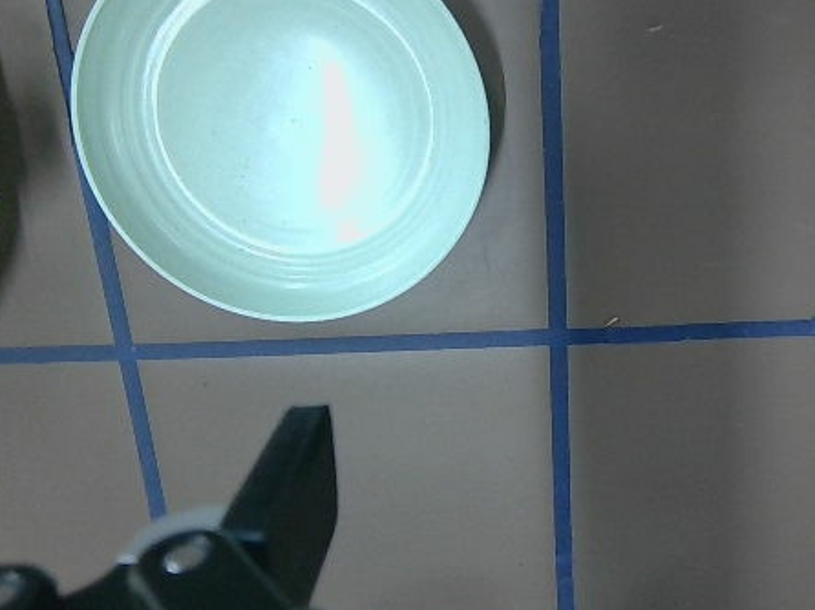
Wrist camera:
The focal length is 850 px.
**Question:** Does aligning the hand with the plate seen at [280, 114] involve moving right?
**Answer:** no

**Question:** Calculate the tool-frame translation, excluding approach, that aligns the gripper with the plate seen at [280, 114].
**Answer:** left: 14.1 cm; up: 3.2 cm

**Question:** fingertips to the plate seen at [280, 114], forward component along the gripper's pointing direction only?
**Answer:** about 27.4 cm

